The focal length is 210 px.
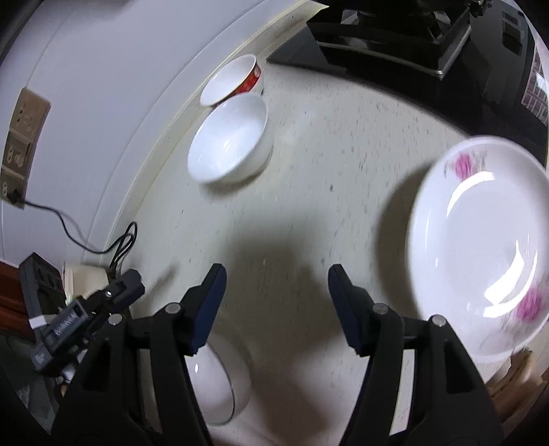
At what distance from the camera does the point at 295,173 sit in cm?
20.3

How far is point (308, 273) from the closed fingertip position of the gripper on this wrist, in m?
0.049

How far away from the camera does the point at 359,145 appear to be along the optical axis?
0.572 ft

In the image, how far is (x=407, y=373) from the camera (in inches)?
4.14

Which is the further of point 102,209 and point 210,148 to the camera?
point 102,209

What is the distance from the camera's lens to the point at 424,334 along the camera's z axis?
59 millimetres

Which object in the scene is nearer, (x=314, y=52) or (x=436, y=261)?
(x=436, y=261)

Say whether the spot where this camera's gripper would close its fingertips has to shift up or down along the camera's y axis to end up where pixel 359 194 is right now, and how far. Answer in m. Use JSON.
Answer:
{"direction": "up", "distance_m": 0.057}

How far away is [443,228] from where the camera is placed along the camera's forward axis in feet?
0.396

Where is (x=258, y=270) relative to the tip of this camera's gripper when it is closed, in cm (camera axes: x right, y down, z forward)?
(-1.8, 1.3, 6.7)

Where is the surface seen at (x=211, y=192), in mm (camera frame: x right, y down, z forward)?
(-83, -34, 263)

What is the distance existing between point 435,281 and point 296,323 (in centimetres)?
11.7

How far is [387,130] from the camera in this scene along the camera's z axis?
0.162m

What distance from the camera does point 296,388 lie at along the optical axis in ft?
0.473

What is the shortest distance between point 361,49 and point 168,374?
33.5cm

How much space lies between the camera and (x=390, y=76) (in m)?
0.171

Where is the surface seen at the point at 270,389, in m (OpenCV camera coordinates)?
(-0.005, 0.166, 0.154)

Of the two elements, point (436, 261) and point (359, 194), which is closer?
point (436, 261)

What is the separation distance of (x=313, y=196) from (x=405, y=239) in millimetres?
89

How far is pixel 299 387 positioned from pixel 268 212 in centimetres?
17.4

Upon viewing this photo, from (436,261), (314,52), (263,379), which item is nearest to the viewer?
(436,261)

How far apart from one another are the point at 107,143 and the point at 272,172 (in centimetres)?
31.7

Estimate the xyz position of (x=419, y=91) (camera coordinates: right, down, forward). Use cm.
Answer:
(14.9, -13.4, 15.1)

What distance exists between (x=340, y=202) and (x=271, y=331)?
13.0cm

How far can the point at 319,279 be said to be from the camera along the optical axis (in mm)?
164

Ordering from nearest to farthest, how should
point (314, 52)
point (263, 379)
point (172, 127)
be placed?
point (263, 379) < point (314, 52) < point (172, 127)

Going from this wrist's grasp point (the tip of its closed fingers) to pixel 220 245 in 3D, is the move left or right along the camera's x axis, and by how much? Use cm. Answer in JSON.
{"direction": "left", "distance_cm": 6.4}
